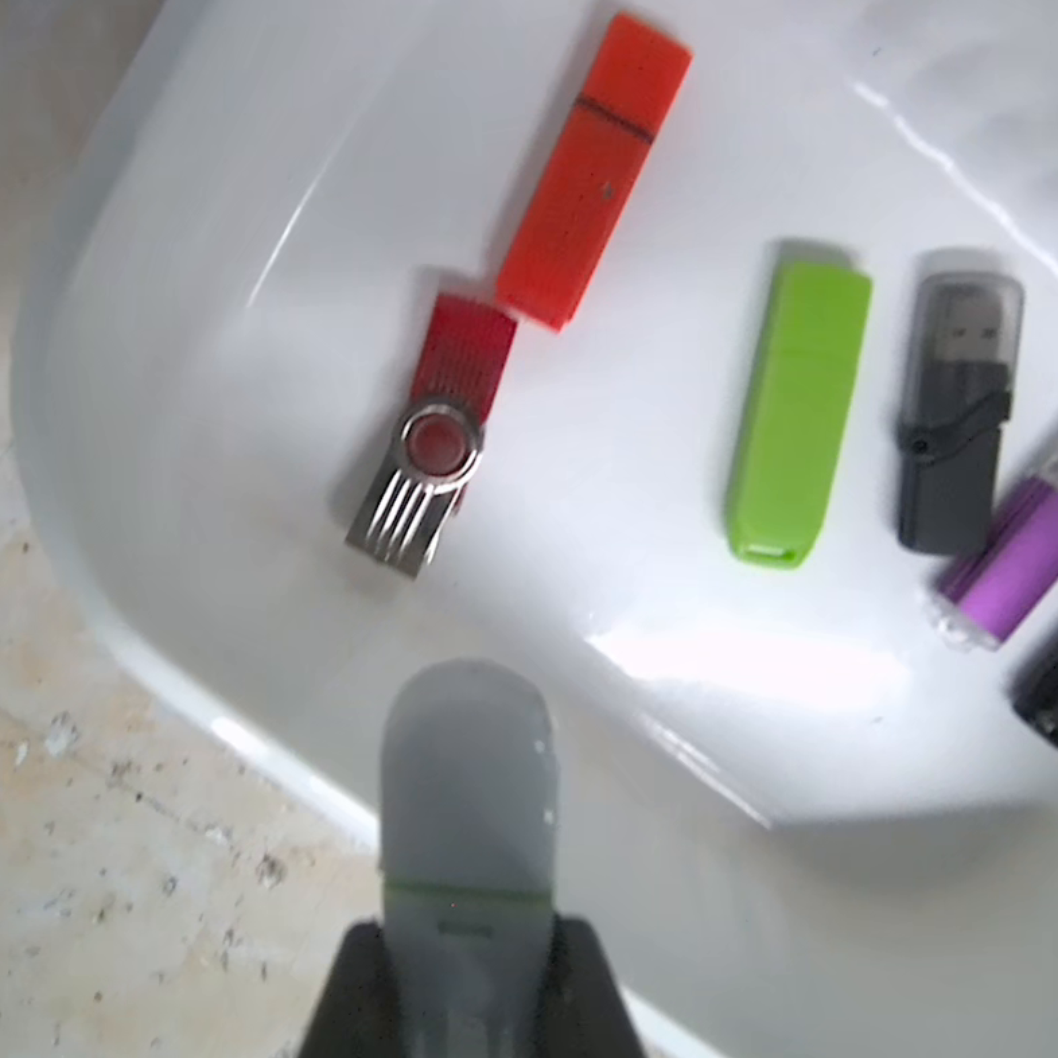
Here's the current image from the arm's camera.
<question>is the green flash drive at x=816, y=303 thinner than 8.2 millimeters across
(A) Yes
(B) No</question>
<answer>(B) No</answer>
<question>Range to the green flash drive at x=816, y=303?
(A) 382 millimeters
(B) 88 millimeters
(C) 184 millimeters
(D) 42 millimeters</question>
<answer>(C) 184 millimeters</answer>
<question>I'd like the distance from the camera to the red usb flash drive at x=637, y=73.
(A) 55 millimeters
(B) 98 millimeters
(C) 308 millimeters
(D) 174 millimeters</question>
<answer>(D) 174 millimeters</answer>
